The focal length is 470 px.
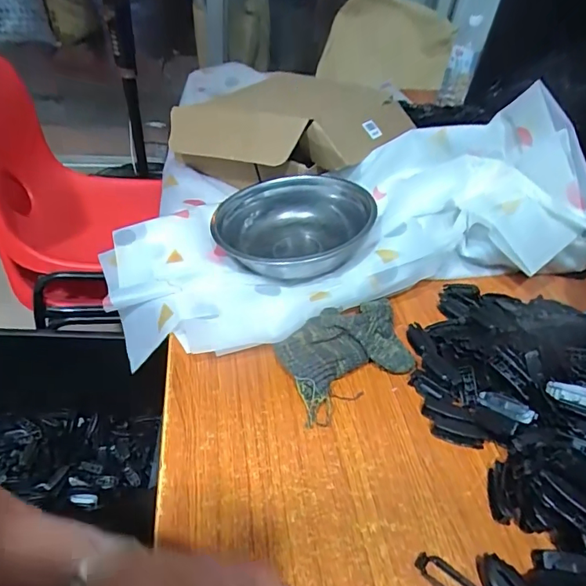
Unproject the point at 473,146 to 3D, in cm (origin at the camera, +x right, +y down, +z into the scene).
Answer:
(24.9, -20.3, 64.4)

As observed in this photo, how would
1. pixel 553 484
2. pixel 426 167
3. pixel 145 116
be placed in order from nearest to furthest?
1. pixel 553 484
2. pixel 426 167
3. pixel 145 116

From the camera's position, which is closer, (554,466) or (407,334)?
(554,466)

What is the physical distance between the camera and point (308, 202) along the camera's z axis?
645 millimetres

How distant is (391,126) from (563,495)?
63.2cm

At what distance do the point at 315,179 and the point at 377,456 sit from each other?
0.386m

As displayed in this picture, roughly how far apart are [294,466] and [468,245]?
15.24 inches

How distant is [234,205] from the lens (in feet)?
2.028

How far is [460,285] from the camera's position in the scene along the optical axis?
59.8 centimetres

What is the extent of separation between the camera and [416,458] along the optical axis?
422 millimetres

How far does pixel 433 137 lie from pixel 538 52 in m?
0.631

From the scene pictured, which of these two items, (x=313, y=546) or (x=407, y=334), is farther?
(x=407, y=334)

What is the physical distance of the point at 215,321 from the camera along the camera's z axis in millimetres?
494

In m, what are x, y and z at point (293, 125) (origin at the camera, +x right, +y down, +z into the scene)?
(0.002, -0.341, 0.949)

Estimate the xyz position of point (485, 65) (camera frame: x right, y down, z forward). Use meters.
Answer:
(0.412, -0.488, 0.996)

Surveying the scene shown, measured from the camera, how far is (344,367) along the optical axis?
1.570 ft

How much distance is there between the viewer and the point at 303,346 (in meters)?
0.479

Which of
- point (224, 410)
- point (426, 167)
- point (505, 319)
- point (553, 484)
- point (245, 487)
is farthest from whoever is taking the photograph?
point (426, 167)

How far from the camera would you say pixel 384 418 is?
0.453 metres

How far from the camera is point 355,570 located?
1.141 feet

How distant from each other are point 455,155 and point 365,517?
1.583ft

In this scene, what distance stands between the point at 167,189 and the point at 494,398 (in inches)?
21.21

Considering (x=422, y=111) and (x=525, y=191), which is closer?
(x=525, y=191)
